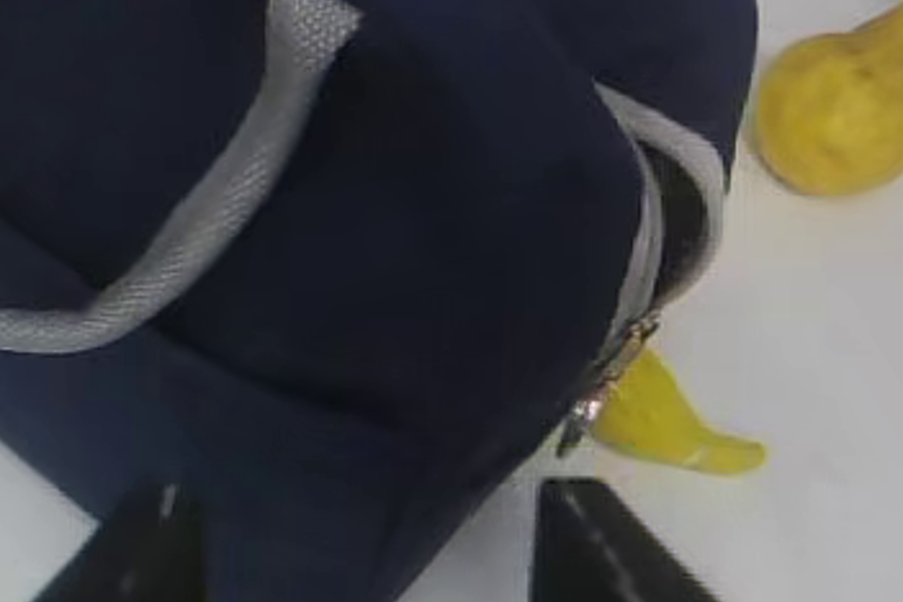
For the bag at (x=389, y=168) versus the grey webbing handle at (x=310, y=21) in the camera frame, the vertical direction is down.
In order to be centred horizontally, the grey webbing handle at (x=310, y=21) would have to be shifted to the right.
